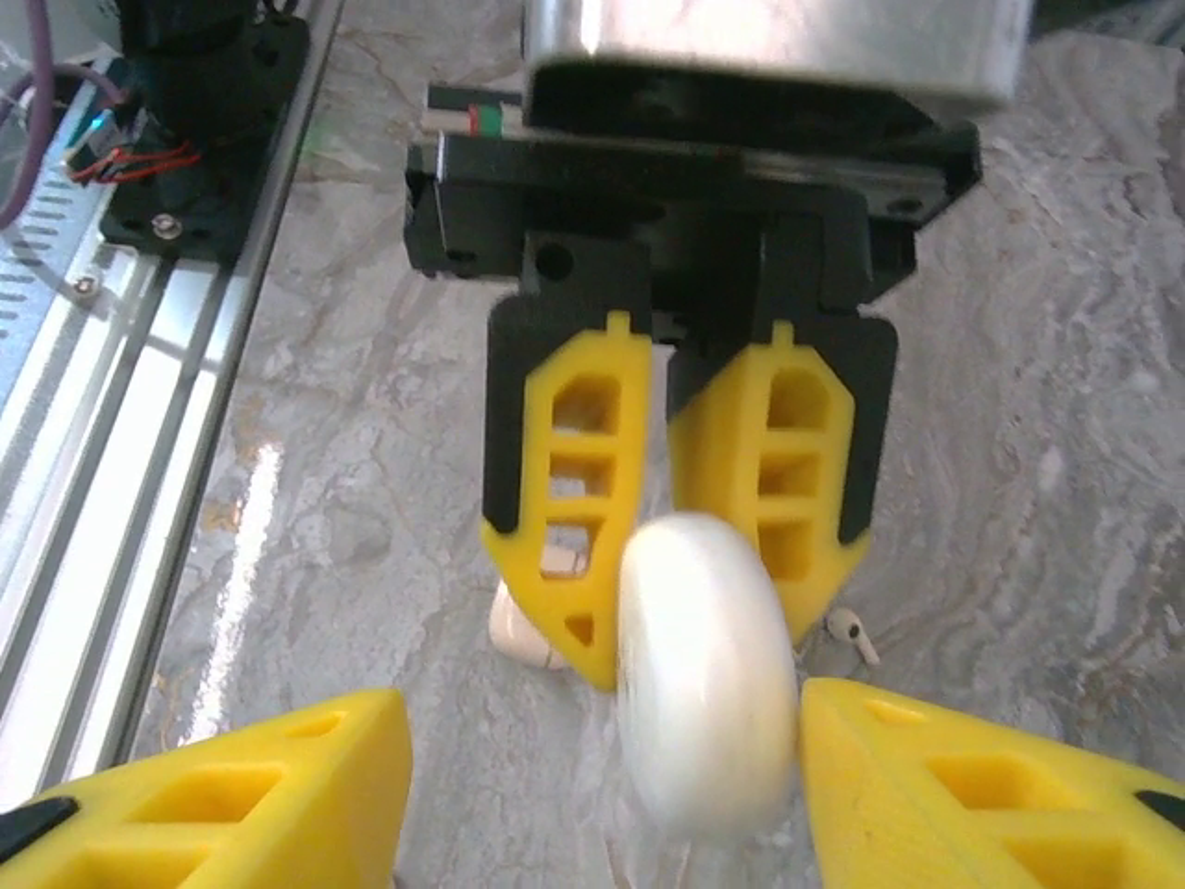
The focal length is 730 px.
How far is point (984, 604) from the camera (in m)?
0.37
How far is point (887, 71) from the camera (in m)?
0.06
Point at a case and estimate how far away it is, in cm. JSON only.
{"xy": [708, 713], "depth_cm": 9.2}
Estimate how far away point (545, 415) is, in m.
0.11
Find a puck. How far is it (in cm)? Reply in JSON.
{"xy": [704, 676], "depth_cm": 9.3}
